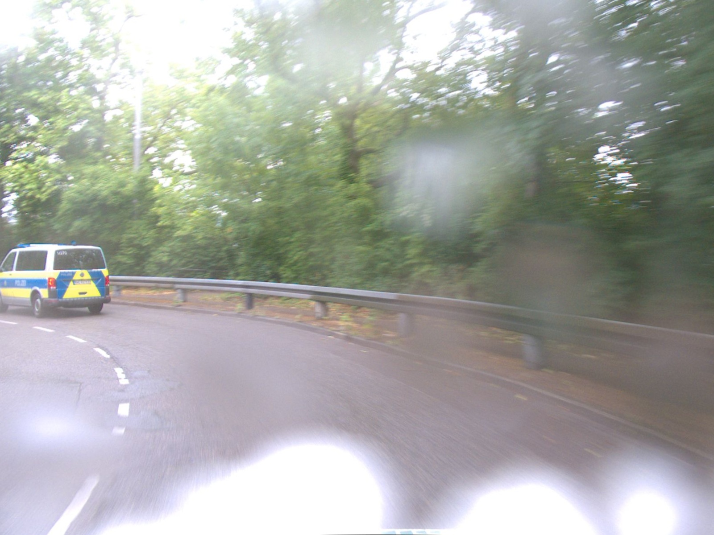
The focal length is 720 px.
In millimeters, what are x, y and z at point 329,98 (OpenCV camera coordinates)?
(-792, -4671, 20927)

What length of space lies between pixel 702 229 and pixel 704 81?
193cm

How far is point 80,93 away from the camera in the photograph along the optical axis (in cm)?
2946

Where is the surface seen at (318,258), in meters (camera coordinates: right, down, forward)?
(-1.15, -0.25, 21.77)

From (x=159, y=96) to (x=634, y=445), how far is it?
31836 millimetres

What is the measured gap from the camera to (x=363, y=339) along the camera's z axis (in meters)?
12.8

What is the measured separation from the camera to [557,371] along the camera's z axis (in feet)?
27.9

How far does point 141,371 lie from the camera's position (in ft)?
34.1

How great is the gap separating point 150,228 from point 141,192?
4.63 feet

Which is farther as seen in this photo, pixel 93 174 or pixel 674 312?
pixel 93 174

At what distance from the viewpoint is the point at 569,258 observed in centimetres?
1165

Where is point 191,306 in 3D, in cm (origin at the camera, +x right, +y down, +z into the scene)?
(-481, 108, 2107)

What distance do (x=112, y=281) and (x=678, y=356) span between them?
57.7 feet

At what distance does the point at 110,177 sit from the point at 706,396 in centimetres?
2539

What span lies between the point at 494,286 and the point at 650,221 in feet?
10.6

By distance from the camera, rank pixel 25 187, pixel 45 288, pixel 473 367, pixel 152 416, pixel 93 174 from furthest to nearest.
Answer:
pixel 25 187, pixel 93 174, pixel 45 288, pixel 473 367, pixel 152 416

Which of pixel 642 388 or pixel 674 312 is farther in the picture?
pixel 674 312

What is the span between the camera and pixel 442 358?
1019 cm

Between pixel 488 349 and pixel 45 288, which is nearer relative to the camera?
pixel 488 349

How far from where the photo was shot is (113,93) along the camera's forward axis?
35.5 m

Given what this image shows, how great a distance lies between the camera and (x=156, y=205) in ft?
94.6

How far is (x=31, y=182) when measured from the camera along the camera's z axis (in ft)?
105

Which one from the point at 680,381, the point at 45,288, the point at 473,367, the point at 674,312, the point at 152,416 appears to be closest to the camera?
the point at 152,416
